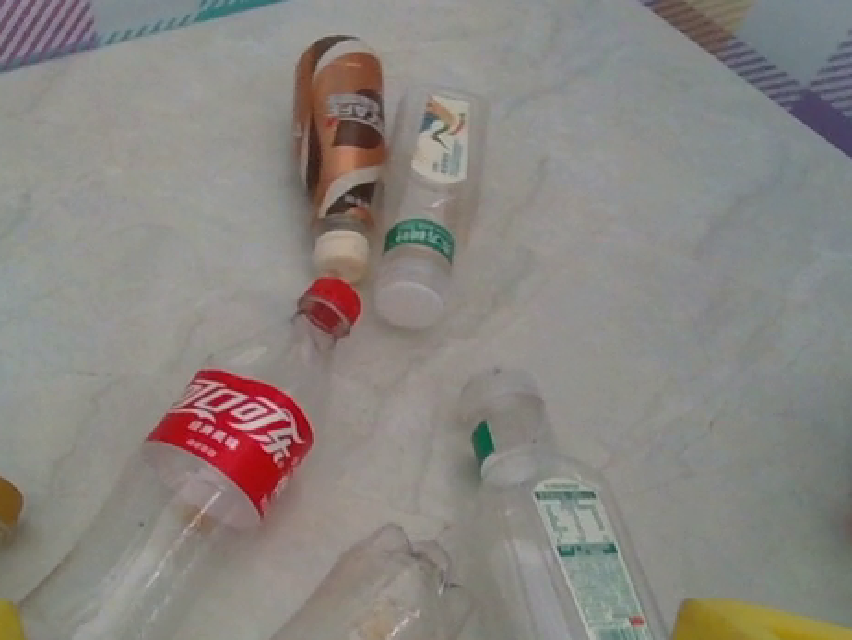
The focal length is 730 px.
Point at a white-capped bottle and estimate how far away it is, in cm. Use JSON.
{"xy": [576, 609], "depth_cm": 27.5}
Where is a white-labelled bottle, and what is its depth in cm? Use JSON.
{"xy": [439, 130], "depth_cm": 43.1}
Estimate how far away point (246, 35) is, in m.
0.558
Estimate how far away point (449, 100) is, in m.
0.447
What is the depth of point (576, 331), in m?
0.436
